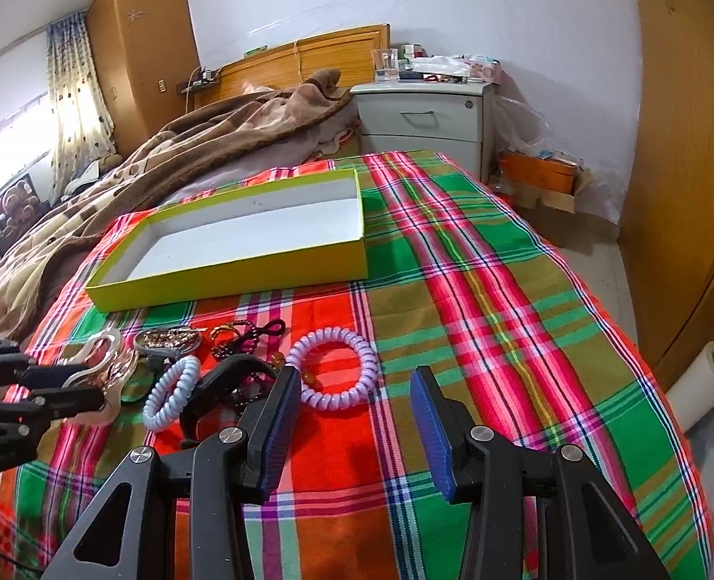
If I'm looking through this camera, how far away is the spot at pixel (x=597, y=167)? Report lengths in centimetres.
91 centimetres.
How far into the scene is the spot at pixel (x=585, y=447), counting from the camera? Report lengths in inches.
4 inches.
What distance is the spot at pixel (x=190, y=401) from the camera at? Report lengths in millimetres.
142 millimetres.
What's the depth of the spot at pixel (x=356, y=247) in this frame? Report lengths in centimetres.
21 centimetres.
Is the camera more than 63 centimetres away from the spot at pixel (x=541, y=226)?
Yes.
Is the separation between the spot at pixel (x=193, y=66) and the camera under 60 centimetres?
No.
